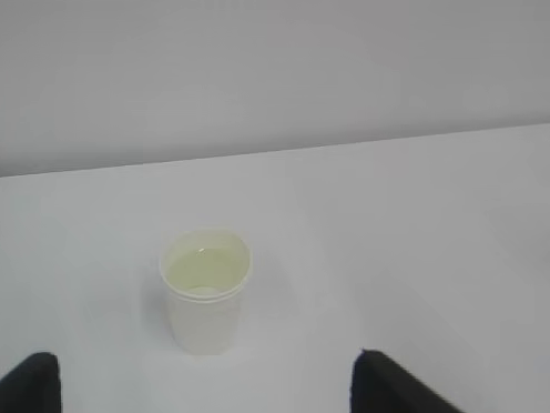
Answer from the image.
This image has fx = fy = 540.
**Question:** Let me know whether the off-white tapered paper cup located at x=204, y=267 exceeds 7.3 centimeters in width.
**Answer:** no

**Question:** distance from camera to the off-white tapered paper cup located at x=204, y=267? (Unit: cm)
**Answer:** 44 centimeters

